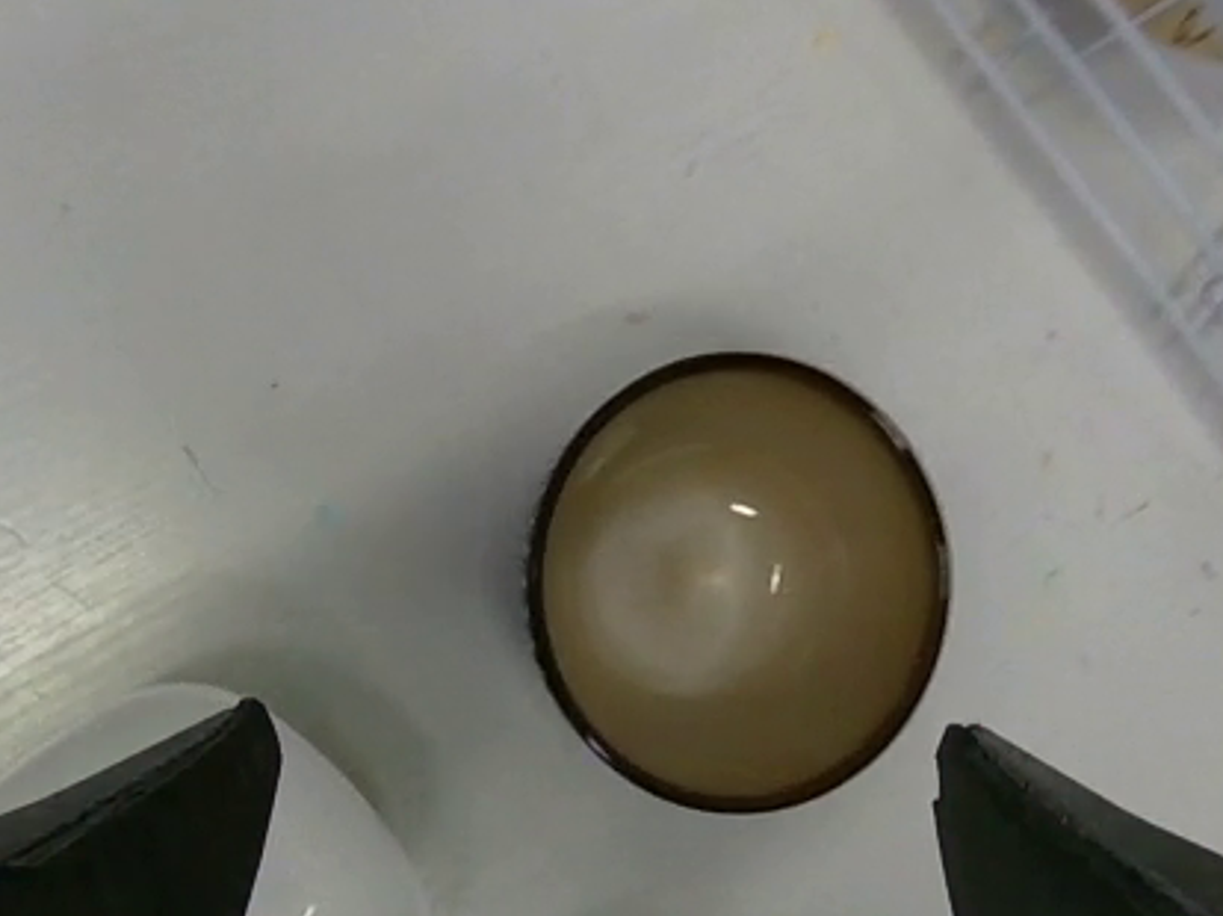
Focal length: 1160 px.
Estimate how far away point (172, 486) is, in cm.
29.3
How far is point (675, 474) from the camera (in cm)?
31.9
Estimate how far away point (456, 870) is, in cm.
31.9
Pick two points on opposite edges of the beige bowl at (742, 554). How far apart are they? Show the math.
Real size ≈ 11.2 cm
Edges: (738, 356), (738, 811)
Size in pixels = 811 − 356 = 455 px
